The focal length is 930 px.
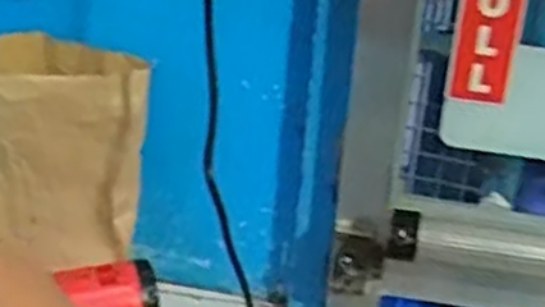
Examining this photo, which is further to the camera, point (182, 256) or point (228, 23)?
point (182, 256)

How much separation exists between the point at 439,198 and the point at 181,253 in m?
0.278

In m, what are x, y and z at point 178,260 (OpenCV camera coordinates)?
(-0.096, 0.109, 0.958)

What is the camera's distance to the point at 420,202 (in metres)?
0.837

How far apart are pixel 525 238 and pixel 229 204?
0.296 meters

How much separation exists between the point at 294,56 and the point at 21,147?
0.832ft

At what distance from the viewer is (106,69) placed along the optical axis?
0.830 metres

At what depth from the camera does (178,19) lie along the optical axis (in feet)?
2.682

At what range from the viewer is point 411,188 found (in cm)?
84.2

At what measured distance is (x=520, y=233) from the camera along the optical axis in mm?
768

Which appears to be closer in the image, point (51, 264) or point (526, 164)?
point (526, 164)

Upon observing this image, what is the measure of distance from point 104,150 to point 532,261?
0.387m

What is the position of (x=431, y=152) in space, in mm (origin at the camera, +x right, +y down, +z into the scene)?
(139, -1, 805)

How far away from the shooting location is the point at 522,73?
0.762m

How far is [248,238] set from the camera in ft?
3.015

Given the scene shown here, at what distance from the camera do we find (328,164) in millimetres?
843

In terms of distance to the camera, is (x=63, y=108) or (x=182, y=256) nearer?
(x=63, y=108)

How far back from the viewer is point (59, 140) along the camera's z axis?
0.834 meters

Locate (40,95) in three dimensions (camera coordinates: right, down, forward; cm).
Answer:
(-19.5, -4.9, 80.2)

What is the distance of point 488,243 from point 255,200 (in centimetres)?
24.2

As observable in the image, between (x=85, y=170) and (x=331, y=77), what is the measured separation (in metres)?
0.244
